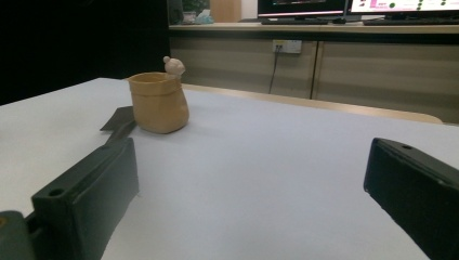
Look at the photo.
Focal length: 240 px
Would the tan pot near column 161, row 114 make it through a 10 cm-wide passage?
Yep
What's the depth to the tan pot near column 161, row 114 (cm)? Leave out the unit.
33.6
